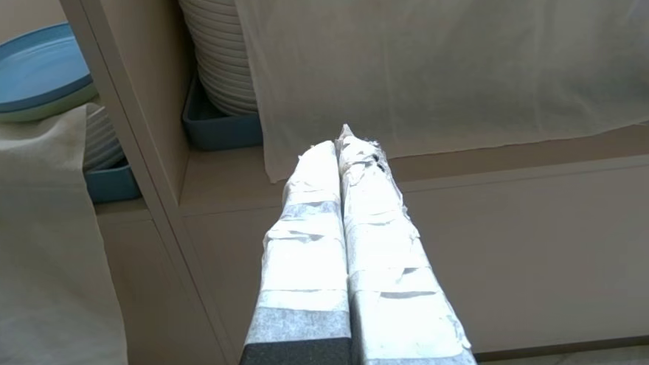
viewer distance to pixel (605, 292) = 61 cm
distance from camera to pixel (373, 99) = 50 cm
pixel (582, 55) depth from viewpoint = 48 cm
pixel (130, 284) depth (from camera) = 53 cm
range to pixel (615, 110) = 51 cm
